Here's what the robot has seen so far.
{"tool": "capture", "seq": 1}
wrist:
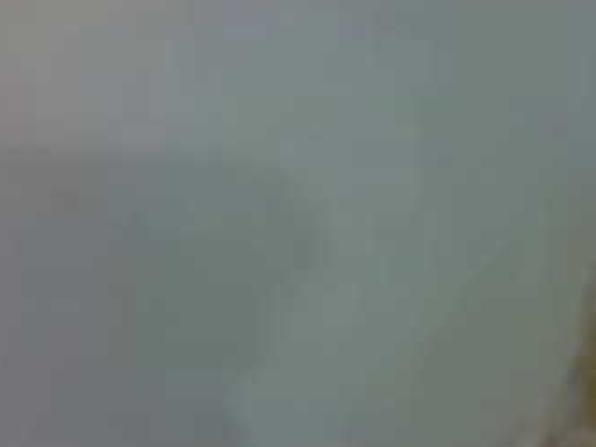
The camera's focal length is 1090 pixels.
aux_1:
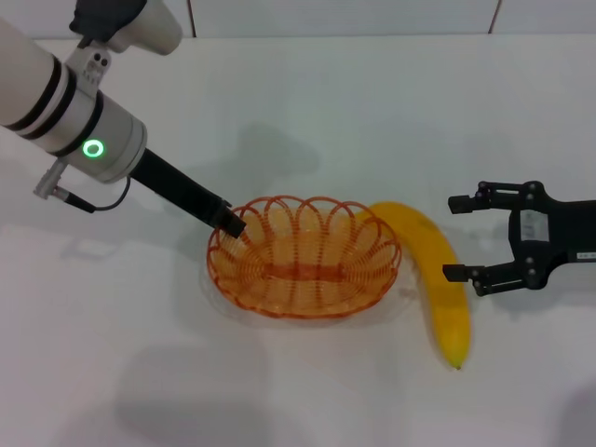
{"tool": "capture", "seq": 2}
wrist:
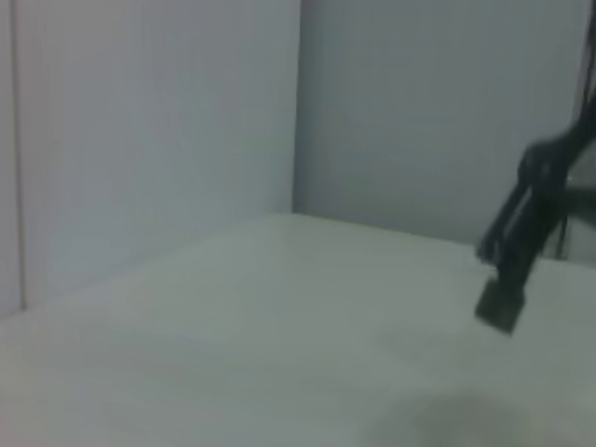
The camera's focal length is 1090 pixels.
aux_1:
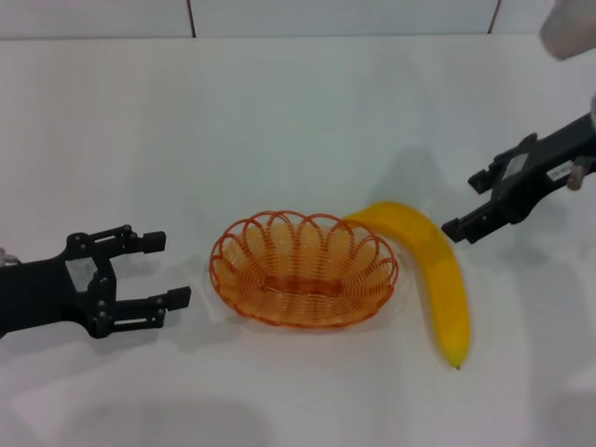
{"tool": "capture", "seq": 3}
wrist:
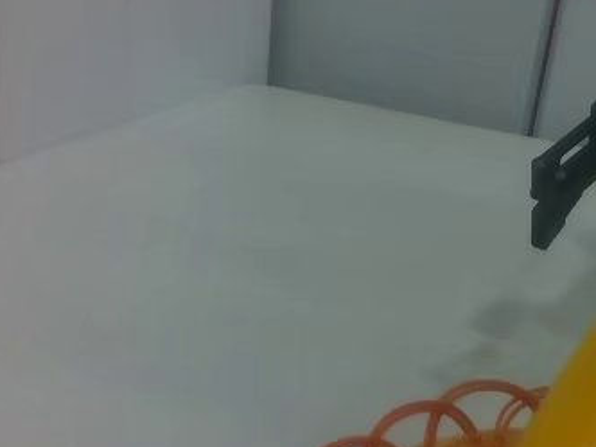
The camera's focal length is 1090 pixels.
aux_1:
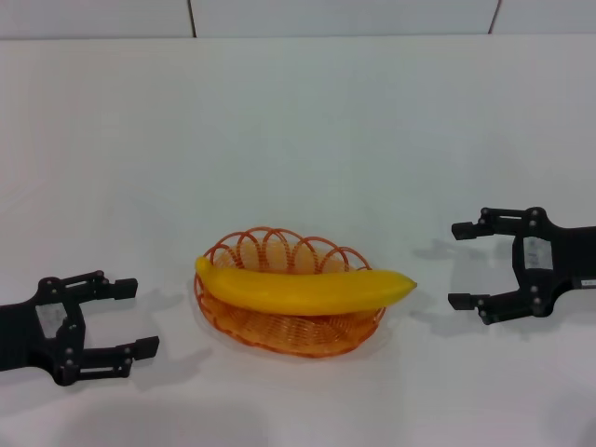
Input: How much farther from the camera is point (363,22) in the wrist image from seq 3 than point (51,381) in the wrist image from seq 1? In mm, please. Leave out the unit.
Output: 786
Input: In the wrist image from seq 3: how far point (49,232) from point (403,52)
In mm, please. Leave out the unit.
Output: 490
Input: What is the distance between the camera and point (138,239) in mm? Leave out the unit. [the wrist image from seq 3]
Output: 662
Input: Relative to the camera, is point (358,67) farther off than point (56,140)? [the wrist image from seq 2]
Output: yes
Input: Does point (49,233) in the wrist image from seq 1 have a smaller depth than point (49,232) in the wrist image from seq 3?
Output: yes
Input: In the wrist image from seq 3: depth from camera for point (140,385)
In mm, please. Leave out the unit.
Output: 495
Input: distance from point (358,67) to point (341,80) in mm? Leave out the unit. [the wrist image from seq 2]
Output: 21
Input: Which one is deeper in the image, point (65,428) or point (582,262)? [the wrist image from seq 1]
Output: point (582,262)
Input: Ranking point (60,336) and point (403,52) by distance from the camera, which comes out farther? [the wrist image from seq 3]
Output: point (403,52)
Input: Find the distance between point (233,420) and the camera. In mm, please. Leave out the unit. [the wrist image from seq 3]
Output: 471
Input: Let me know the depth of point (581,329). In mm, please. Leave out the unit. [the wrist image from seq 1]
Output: 334
